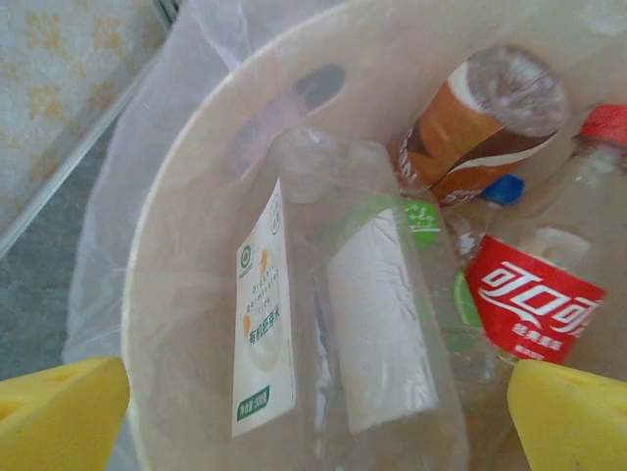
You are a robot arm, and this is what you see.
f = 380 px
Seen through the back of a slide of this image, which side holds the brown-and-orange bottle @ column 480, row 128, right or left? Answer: left
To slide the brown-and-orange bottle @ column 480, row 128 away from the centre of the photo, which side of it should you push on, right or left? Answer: left
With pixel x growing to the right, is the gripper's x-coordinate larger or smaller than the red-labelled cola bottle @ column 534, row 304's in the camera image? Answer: smaller
